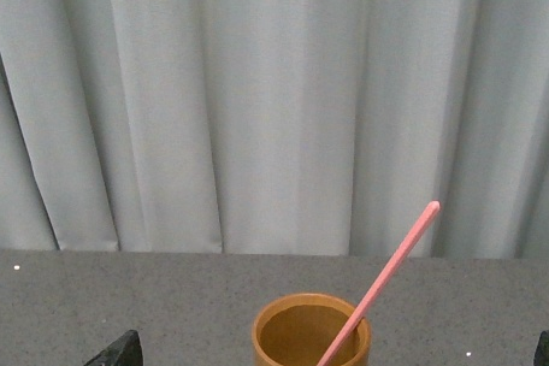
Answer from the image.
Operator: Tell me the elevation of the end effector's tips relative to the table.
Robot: ~28 centimetres
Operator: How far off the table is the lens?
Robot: ~35 centimetres
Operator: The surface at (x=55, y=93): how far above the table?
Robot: ~22 centimetres
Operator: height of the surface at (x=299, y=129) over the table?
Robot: ~17 centimetres
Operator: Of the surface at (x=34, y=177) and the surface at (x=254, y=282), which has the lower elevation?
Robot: the surface at (x=254, y=282)
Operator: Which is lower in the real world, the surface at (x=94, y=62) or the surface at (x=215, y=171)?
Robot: the surface at (x=215, y=171)
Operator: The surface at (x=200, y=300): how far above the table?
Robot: ~0 centimetres
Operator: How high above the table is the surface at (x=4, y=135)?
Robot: ~16 centimetres
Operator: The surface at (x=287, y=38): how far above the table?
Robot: ~27 centimetres
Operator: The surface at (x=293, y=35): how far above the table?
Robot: ~27 centimetres
